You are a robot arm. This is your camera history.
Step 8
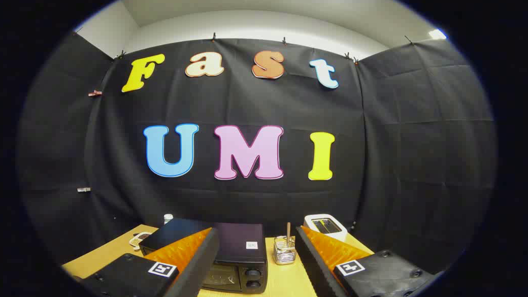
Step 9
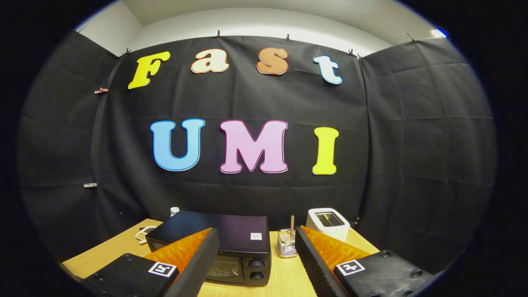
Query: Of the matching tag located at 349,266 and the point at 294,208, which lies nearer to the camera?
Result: The matching tag located at 349,266, it seems.
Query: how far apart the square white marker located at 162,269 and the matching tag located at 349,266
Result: Close to 9.7 cm.
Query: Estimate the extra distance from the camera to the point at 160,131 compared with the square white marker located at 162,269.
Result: The point at 160,131 is farther by 76.1 cm.
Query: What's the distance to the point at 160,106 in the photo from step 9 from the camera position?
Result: Roughly 81.4 cm from the viewpoint.
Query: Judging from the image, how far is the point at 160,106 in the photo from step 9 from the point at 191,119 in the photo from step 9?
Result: Around 23.0 cm.
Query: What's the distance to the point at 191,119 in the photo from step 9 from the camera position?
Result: The depth is 84.3 cm.
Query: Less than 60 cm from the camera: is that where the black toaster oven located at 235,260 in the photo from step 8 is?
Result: Yep
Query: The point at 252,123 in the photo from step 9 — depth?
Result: Somewhere near 89.0 cm.
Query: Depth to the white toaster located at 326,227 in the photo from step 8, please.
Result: 49.2 cm or so.
